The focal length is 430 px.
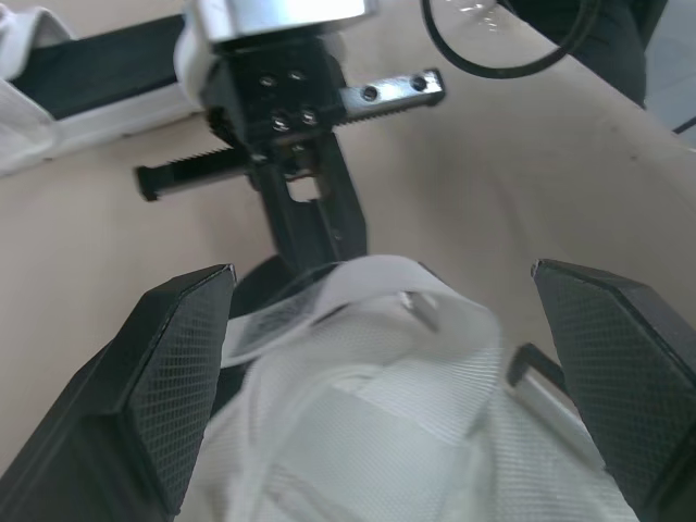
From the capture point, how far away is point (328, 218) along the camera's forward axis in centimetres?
16.2

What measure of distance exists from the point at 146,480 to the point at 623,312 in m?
0.078

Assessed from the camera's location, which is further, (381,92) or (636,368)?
(381,92)

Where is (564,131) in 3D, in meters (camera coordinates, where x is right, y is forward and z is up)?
(0.131, 0.261, 0.078)

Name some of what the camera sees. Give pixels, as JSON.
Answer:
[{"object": "loose white strap", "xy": [375, 278]}]

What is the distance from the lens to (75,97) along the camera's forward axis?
0.288 m

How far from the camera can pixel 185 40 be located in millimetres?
141

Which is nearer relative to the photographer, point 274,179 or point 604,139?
point 274,179

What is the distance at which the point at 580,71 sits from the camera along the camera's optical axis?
0.925 ft

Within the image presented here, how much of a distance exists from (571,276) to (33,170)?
371mm

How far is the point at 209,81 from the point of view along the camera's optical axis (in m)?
0.152

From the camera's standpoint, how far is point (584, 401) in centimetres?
8.3

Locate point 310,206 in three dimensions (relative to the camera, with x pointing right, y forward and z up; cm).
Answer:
(-1.5, 16.1, 2.0)

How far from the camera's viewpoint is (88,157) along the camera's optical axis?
0.317 metres

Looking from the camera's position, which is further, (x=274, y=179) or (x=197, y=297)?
(x=274, y=179)

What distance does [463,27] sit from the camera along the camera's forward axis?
1.068 ft

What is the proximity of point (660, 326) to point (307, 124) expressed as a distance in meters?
0.115

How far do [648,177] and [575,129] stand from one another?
0.050m
